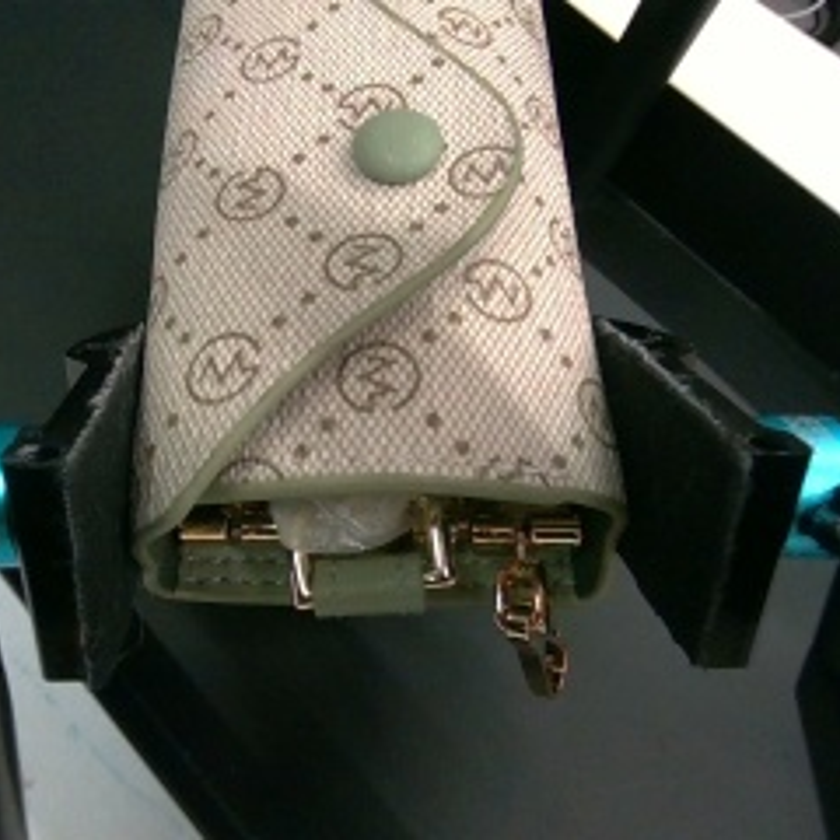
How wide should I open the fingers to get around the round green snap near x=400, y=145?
roughly 1.1 cm
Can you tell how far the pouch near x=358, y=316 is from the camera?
roughly 8.5 cm
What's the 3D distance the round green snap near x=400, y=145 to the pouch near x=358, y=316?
roughly 2.3 cm
